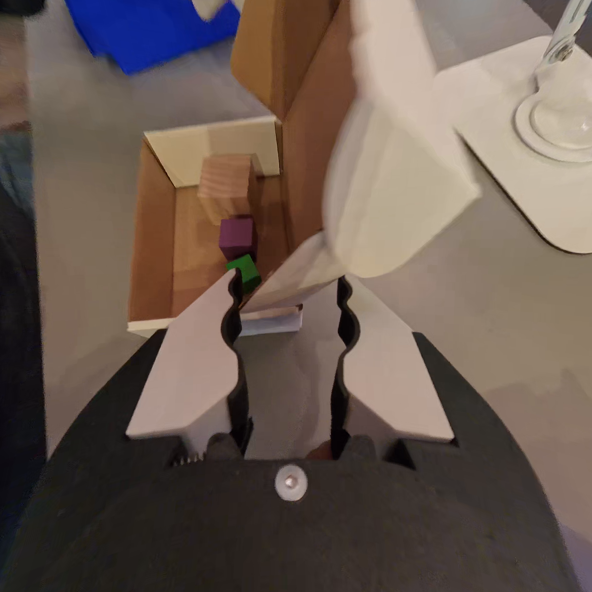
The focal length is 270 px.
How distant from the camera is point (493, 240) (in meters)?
0.23

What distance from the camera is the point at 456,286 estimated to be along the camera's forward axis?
21.5 centimetres

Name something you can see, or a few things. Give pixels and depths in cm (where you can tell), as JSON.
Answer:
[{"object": "blue bin", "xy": [143, 25], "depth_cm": 27.3}, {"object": "wooden cube", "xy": [226, 184], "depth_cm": 20.3}, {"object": "purple cube", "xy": [236, 237], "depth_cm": 20.4}, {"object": "mailer box", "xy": [154, 221], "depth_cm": 20.8}, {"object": "green cube", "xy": [247, 273]}]

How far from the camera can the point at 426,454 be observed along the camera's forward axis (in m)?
0.06

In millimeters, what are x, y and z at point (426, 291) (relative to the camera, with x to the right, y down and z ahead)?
(104, -4, 215)

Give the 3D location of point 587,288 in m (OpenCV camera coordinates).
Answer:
(0.224, -0.006, 0.211)

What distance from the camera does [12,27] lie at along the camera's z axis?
1563 mm

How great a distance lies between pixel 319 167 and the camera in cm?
12.6

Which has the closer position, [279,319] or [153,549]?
[153,549]

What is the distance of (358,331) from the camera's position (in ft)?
0.30

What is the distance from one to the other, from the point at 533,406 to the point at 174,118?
40.6cm

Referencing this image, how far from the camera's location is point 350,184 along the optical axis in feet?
0.21

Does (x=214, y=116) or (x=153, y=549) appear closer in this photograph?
(x=153, y=549)

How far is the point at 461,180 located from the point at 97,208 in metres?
0.30

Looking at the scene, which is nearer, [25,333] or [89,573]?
[89,573]

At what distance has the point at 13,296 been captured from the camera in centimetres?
22.4

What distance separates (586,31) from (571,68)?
7.6 cm

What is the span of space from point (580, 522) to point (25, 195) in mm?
522
